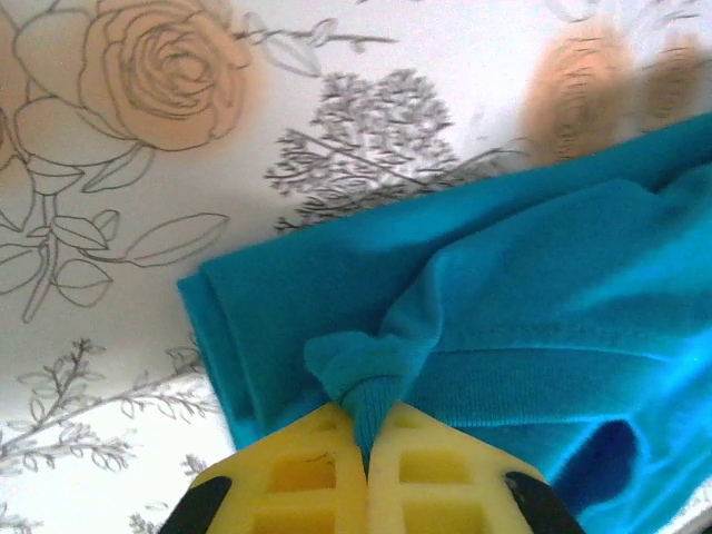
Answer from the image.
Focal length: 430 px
distance camera the point at column 265, row 282
No need to be exact. Answer in a sentence. -> From where the picture was taken, the point at column 265, row 282 is about 10 centimeters away.
Estimate how far the point at column 635, row 239 lies from the point at column 452, row 399 in the physical scene. No need to be exact. Reply in plain English. -> Straight-line distance, the point at column 452, row 399 to the point at column 635, row 239: 7 centimeters.
Find out if the point at column 166, row 488 is farther than 20 centimeters from the camera
True or false? -> false
Does the point at column 21, row 96 appear closer to the camera than the point at column 240, row 376 in this picture? True or false? -> true
Distance of the point at column 240, row 376 relative to the point at column 21, row 96? No need to be exact. Answer in a sentence. -> Measured in 3D, the distance from the point at column 21, row 96 to the point at column 240, row 376 is 7 centimeters.
Could you estimate how far the point at column 452, row 399 is from the camera? No need to be exact. Answer in a sentence. -> From where the picture was taken, the point at column 452, row 399 is about 10 centimeters away.
Tell me the distance from the viewpoint to the point at column 635, row 239. No need to be exact. Answer in a sentence. -> Seen from the camera, the point at column 635, row 239 lies at a depth of 11 centimeters.
